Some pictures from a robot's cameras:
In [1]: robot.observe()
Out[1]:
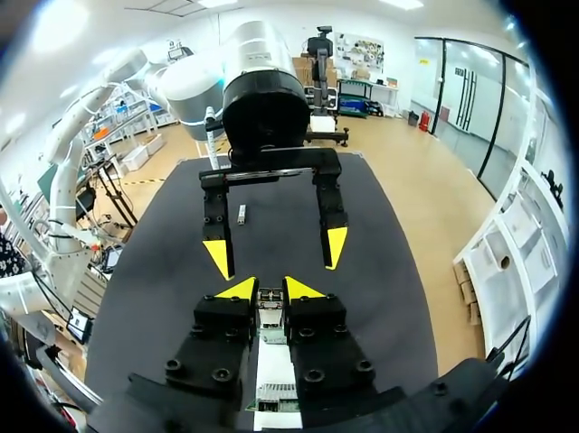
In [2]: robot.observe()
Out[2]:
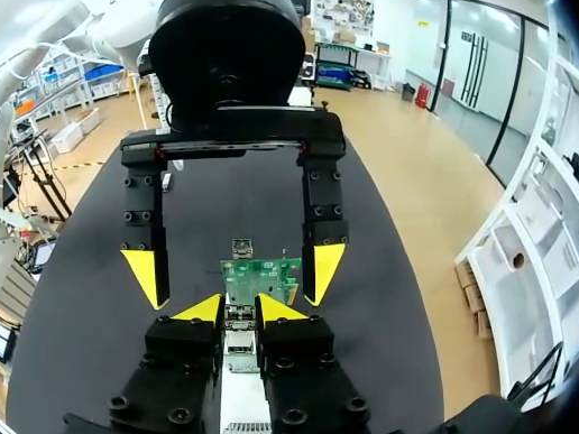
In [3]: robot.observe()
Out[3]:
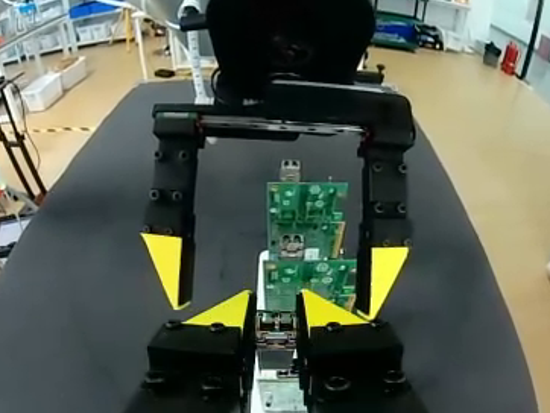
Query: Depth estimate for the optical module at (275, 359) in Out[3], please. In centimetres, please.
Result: It's 11.8 centimeters away.
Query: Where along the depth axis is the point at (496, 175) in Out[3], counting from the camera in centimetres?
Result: It's about 166.0 centimeters away.
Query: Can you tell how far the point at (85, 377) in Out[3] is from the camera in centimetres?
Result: Its depth is about 25.8 centimeters.
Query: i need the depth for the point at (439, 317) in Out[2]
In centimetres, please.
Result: Maybe 103.7 centimeters.
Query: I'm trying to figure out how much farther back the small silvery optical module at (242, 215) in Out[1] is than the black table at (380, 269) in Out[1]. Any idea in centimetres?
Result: The small silvery optical module at (242, 215) in Out[1] is 11.6 centimeters farther back.
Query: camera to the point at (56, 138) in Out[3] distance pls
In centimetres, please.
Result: 200.5 centimeters from the camera.
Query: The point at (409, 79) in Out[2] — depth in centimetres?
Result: 382.6 centimeters, roughly.
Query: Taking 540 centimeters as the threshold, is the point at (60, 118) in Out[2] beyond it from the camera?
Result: Nope.
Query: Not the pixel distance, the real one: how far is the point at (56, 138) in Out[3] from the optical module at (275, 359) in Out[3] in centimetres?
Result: Just about 257.7 centimeters.
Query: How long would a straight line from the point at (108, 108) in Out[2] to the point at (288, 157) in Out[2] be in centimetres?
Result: It comes to 402.8 centimeters.
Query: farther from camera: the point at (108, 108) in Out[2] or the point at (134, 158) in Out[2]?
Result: The point at (108, 108) in Out[2].
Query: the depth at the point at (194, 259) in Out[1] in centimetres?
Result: Its depth is about 35.5 centimeters.
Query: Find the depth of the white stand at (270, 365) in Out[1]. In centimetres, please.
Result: It's 20.8 centimeters away.
